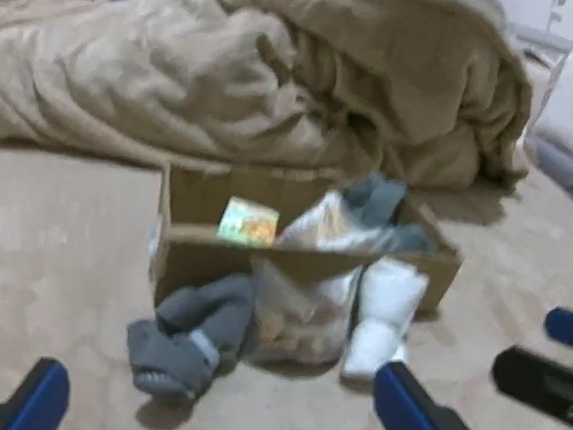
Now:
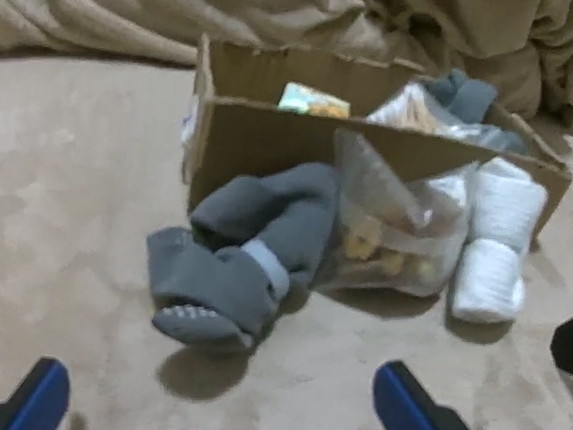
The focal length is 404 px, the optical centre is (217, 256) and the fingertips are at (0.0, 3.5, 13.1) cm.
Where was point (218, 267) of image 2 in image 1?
[173, 348]
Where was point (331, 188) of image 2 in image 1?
[249, 292]
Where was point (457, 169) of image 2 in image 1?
[345, 272]
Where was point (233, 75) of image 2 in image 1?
[188, 195]
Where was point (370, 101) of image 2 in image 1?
[296, 208]
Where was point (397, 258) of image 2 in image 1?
[293, 340]
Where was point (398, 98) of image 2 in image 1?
[318, 206]
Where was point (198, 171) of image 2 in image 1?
[160, 279]
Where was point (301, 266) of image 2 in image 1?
[228, 346]
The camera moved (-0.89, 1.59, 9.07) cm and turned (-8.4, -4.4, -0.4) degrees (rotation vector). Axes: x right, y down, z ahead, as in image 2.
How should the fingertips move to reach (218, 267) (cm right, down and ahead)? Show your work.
In image 1: (173, 348)
Lens distortion: too large to triangulate
Depth by eye: about 15.4 cm
Right of the camera = (x - centre x) * depth / focal length = (218 - 217) * 15.4 / 404 = 0.0 cm
Down from the camera = (y - centre y) * depth / focal length = (267 - 256) * 15.4 / 404 = 0.4 cm
Offset = (right, down, depth) - fingertips = (0.0, 0.4, 15.4) - (0.0, 3.5, 13.1) = (0.0, -3.1, 2.3) cm
Is that point where the fingertips would close? no
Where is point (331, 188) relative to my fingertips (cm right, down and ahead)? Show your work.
In image 1: (249, 292)
Lens distortion: too large to triangulate
Depth by eye: about 16.7 cm
Right of the camera: about 4.9 cm
Down from the camera: about -2.9 cm
Offset = (right, down, depth) - fingertips = (4.9, -2.9, 16.7) - (0.0, 3.5, 13.1) = (4.9, -6.4, 3.6) cm
Is that point where the fingertips would close? no
